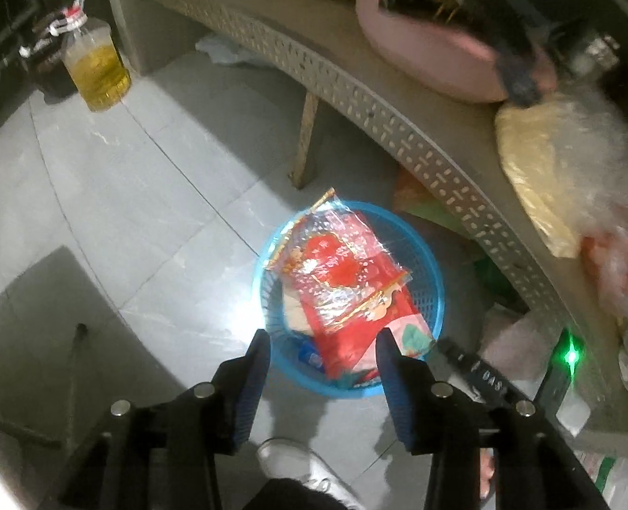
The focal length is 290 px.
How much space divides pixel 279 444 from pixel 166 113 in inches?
32.18

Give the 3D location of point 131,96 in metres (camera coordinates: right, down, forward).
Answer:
(-0.544, -0.475, 0.638)

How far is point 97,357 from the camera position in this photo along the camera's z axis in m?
0.46

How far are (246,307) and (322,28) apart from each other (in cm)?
48.4

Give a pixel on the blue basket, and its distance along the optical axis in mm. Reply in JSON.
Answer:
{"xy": [436, 290], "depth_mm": 374}

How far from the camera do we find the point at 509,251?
0.26m

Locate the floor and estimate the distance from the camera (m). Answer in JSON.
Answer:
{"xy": [100, 187], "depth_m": 0.559}

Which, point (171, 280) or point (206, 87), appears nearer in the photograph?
point (171, 280)

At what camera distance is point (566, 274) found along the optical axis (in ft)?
0.78

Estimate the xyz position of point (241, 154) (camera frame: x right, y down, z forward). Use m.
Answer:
(-0.167, -0.231, 0.626)

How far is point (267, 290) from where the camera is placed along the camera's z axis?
14.45 inches

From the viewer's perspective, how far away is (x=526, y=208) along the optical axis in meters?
0.24

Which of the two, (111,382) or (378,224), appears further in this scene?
(111,382)

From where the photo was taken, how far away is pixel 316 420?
0.50 m

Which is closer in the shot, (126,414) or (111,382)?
(126,414)

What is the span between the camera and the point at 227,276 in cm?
55.1

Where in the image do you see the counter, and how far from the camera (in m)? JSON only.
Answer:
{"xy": [369, 106], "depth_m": 0.278}

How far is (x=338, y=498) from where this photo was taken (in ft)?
1.26

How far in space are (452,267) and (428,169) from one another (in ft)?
1.36

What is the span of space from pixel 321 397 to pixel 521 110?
56.8 cm

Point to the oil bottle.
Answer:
(97,71)
